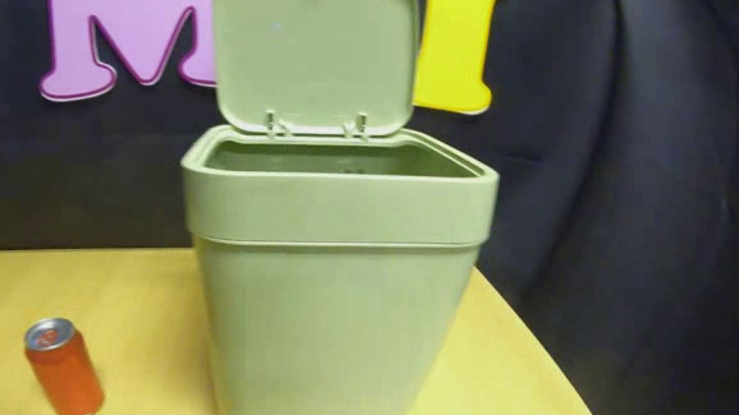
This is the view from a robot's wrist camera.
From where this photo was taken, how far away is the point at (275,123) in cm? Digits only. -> 39.1
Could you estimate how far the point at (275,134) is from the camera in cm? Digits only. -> 38.9
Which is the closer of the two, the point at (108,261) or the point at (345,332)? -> point at (345,332)
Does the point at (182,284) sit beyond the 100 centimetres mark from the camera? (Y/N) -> N
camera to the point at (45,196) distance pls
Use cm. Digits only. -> 52.3
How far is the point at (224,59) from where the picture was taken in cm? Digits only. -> 35.0
